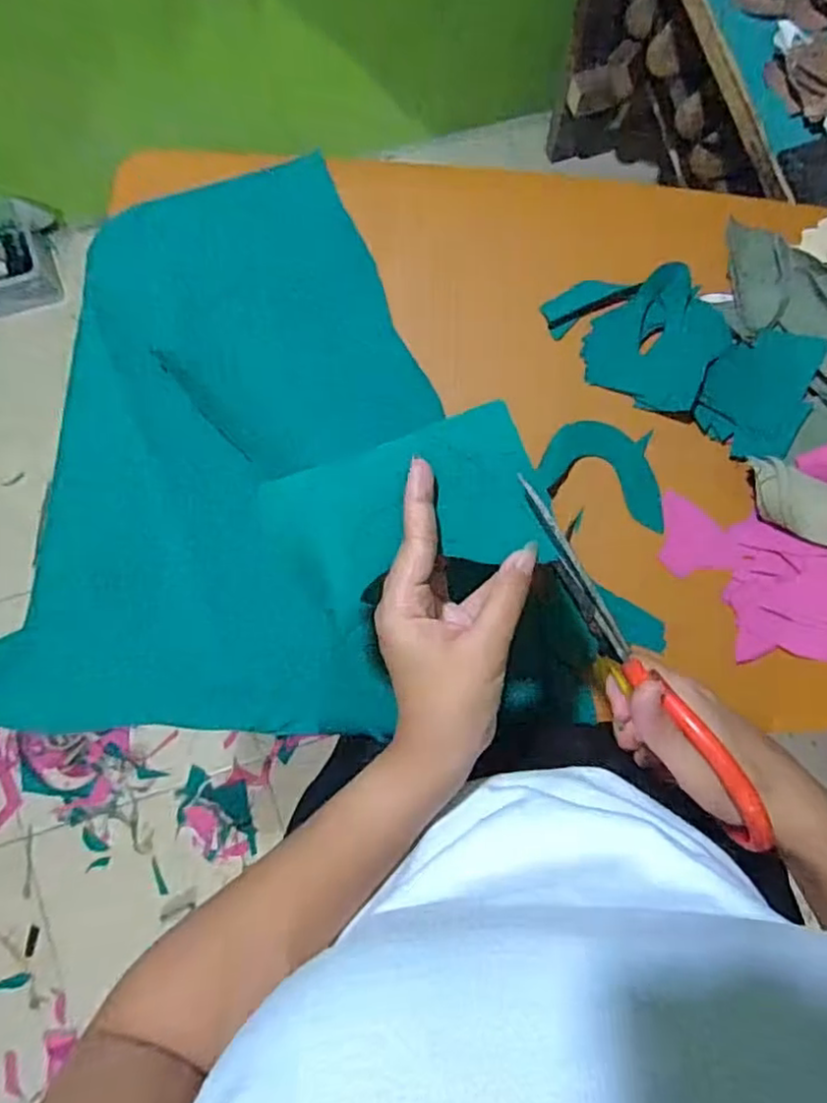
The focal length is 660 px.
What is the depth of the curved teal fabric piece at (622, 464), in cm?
56.0
